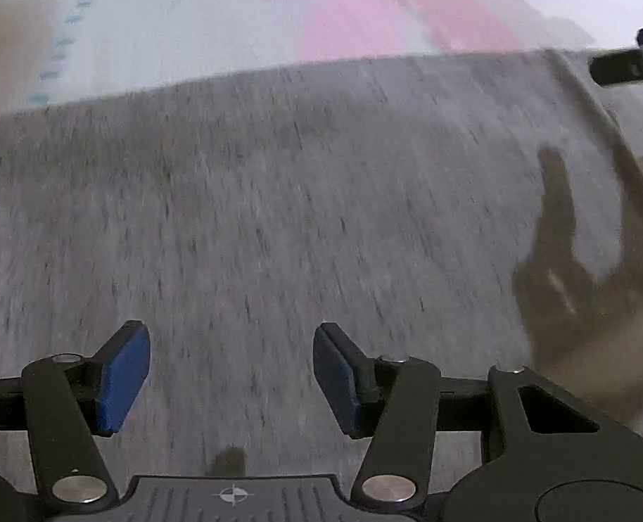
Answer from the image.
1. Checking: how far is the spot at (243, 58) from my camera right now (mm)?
roughly 273mm
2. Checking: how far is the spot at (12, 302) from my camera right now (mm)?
roughly 195mm
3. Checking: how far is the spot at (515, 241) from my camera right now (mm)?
roughly 241mm
